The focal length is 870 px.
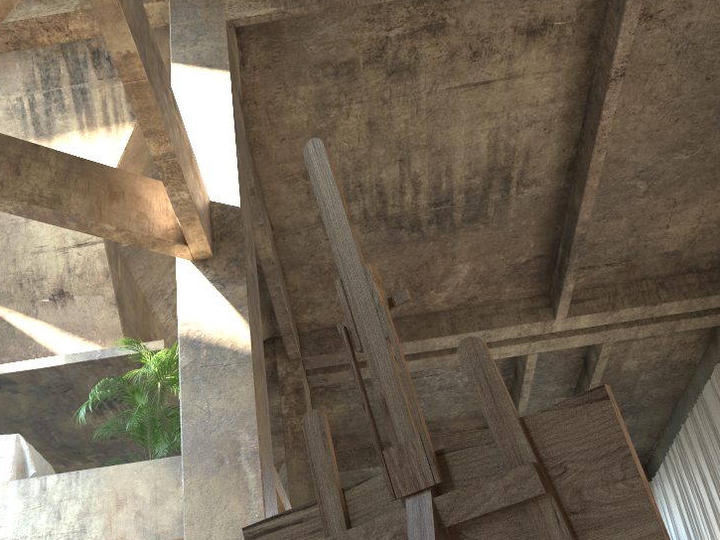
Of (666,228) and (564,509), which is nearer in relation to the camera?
(564,509)

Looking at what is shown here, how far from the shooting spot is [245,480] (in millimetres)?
6413

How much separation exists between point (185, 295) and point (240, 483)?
1833 mm

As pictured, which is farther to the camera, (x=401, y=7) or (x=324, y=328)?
(x=324, y=328)

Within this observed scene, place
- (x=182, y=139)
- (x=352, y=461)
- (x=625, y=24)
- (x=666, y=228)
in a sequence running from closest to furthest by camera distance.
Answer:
(x=182, y=139)
(x=625, y=24)
(x=666, y=228)
(x=352, y=461)

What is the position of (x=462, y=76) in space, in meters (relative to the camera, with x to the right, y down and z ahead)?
(1.28, -2.42, 11.34)

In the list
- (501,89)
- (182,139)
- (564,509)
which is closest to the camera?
(564,509)

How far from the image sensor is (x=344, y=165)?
12343 mm

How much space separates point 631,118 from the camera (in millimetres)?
12393

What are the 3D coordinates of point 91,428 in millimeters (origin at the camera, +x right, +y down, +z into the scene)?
(-3429, 2021, 10905)

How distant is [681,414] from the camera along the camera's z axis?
20.2 m

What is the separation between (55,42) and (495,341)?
9.33m

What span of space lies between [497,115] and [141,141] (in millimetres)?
4733

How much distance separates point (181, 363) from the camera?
704cm

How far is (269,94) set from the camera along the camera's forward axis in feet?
36.5

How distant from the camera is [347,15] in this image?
10337mm

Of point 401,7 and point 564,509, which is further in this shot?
point 401,7

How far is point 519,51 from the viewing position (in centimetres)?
1114

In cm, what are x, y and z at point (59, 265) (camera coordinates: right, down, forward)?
(-352, -5, 1012)

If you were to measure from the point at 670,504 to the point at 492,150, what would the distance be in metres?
12.7

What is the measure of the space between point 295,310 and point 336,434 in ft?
17.2

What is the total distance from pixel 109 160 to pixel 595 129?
6224 millimetres

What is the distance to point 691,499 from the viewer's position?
64.7ft
